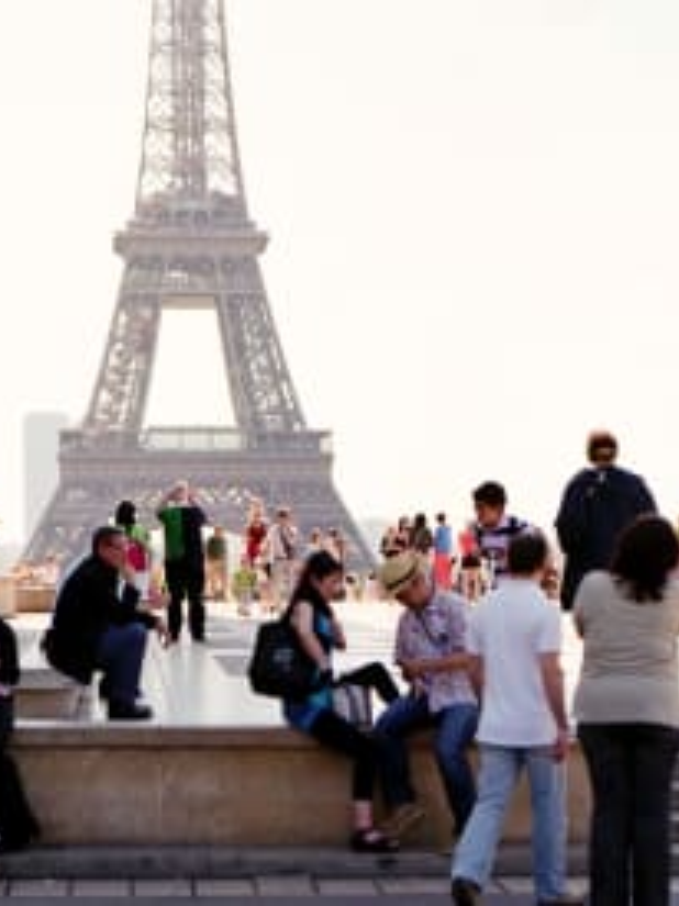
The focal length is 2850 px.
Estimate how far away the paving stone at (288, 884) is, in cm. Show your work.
Edges: (256, 887), (312, 885)
Real size: about 28.7 cm
Size in the image = sqrt((312 - 256)^2 + (887 - 885)^2) = 56 px
Distance = focal length * real size / size in the image = 2850 * 28.7 / 56 = 1460.6 cm
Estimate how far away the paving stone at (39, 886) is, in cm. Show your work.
Edges: (7, 888), (69, 888)
Real size: about 31.1 cm
Size in the image = 69 - 7 = 62 px
Distance = focal length * real size / size in the image = 2850 * 31.1 / 62 = 1429.6 cm
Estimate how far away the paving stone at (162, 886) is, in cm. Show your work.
Edges: (129, 888), (193, 887)
Real size: about 32.5 cm
Size in the image = sqrt((193 - 129)^2 + (888 - 887)^2) = 64 px
Distance = focal length * real size / size in the image = 2850 * 32.5 / 64 = 1447.3 cm
